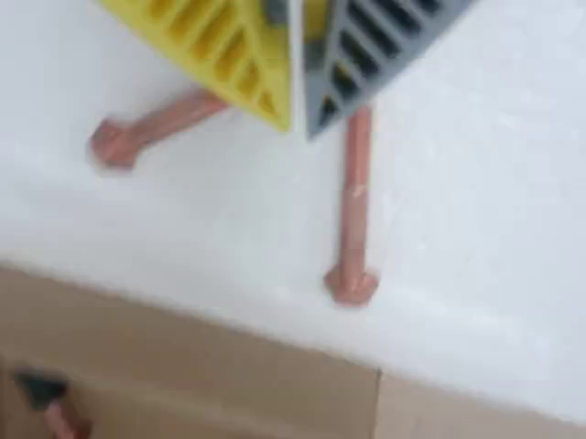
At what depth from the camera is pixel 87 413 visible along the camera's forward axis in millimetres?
213

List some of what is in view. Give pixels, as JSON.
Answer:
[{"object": "slanted shank", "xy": [151, 127]}]
